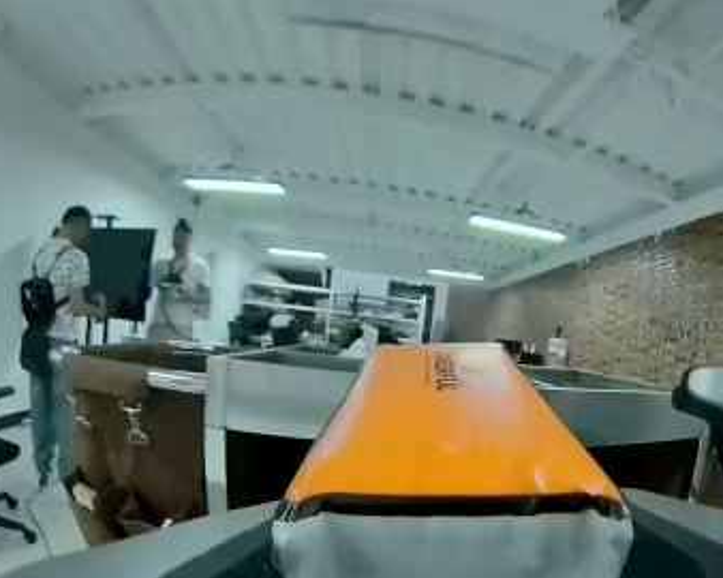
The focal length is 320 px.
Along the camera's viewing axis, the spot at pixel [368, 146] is 124.0 inches out.
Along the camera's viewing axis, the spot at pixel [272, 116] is 113.0 inches out.
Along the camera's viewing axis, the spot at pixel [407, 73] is 81.8 inches out.
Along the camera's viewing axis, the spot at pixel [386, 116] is 93.1 inches out.
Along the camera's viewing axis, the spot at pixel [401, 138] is 113.8 inches out.
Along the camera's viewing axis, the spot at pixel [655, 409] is 12.1 inches out.
